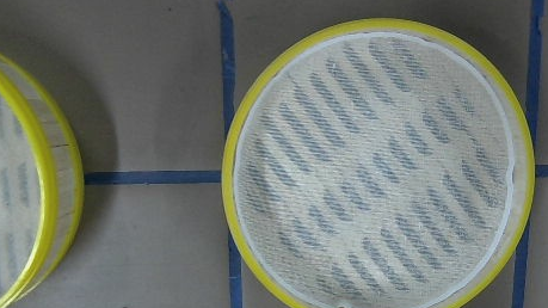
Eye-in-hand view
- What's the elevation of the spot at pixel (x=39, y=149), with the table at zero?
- 0.065 m.
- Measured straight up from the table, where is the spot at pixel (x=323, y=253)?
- 0.021 m.
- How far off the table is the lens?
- 0.446 m.
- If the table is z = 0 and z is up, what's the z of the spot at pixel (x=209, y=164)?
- 0.000 m.
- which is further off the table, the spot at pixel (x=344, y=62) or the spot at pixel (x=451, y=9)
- The spot at pixel (x=344, y=62).
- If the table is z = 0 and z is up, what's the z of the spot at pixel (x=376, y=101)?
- 0.021 m.
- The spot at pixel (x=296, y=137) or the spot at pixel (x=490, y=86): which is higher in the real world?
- The spot at pixel (x=490, y=86).
